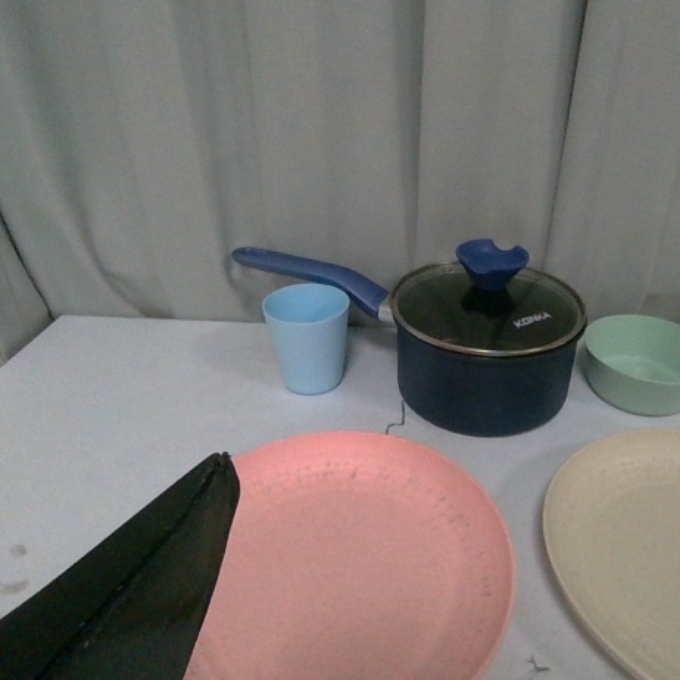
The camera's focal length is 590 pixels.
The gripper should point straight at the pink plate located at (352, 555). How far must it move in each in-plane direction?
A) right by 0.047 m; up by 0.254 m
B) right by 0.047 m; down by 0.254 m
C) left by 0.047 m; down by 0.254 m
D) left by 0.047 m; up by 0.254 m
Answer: C) left by 0.047 m; down by 0.254 m
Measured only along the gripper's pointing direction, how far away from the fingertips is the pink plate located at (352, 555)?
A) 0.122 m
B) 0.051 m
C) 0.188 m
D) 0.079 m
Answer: C) 0.188 m
